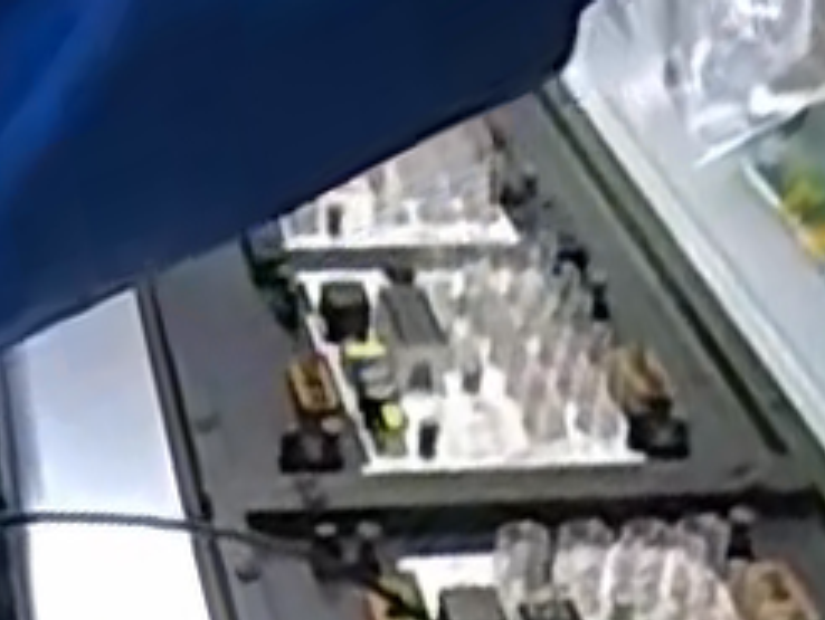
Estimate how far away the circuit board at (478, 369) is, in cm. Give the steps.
Endpoints: (321, 349), (608, 336)
True size ≈ 9.6 cm
Size in the image = √((608 - 321)² + (349 - 336)²) = 287 px
Focal length ≈ 2080 px
Distance from the camera = focal length × true size / size in the image = 2080 × 9.6 / 287 = 69.6 cm
